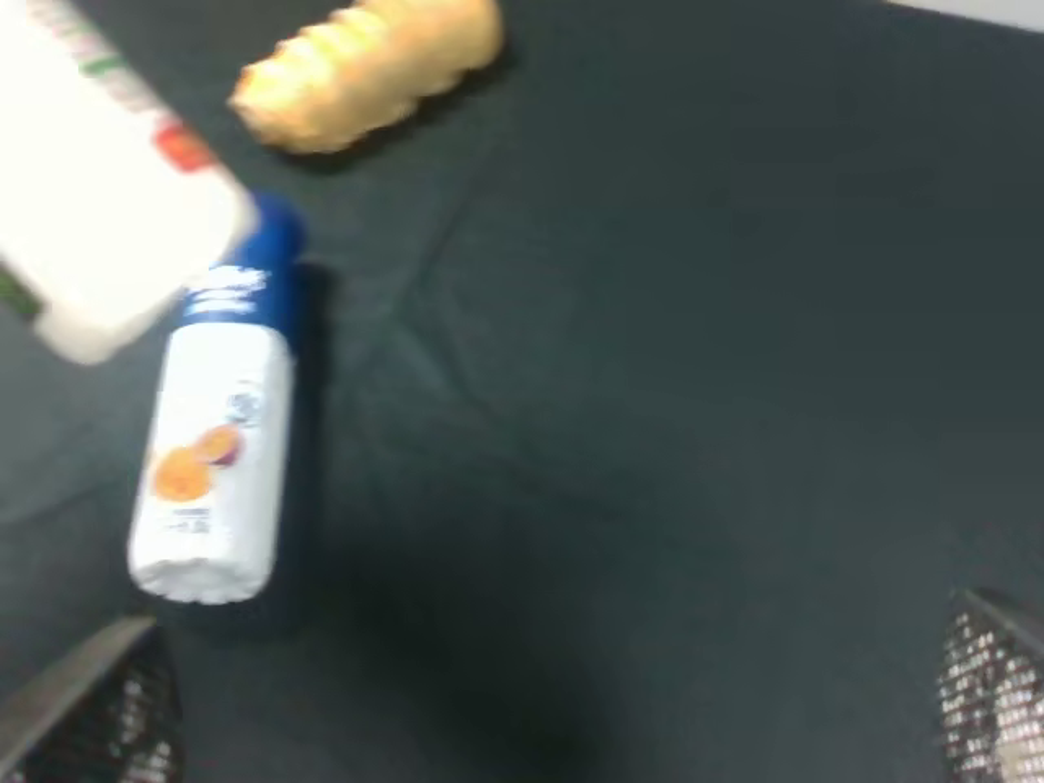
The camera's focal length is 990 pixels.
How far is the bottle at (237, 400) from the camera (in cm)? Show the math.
Actual span ≈ 4.7 cm
Edge pixels: (158, 391), (289, 406)
Span in pixels = sqrt((289 - 158)^2 + (406 - 391)^2) = 132 px
Depth = focal length * actual span / span in pixels = 990 * 4.7 / 132 = 35.2 cm
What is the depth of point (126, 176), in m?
0.207
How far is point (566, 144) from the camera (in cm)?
48.4
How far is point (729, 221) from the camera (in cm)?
45.3
